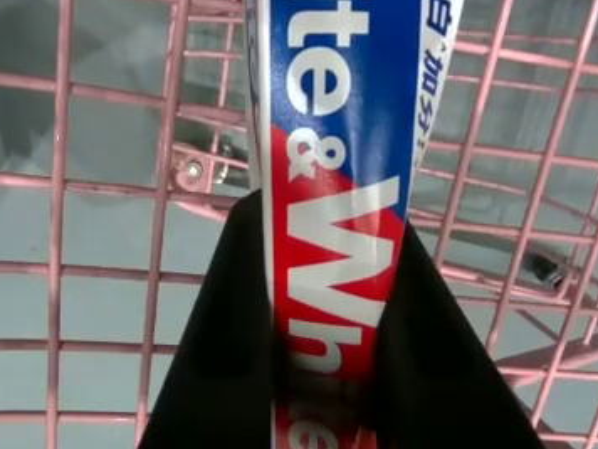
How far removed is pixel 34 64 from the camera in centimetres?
66.9

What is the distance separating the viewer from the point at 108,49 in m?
0.68

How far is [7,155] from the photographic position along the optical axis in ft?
2.31

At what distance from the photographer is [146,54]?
0.69 m

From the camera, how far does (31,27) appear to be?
0.67 meters

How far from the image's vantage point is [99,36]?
0.68 metres

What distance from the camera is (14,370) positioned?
793mm

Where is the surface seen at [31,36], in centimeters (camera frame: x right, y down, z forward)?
(-33.8, -23.7, 66.8)

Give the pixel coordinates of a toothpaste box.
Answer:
[345, 79]

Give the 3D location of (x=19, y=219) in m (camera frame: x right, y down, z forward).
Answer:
(-0.391, -0.006, 0.735)

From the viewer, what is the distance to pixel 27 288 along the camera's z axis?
0.76 m
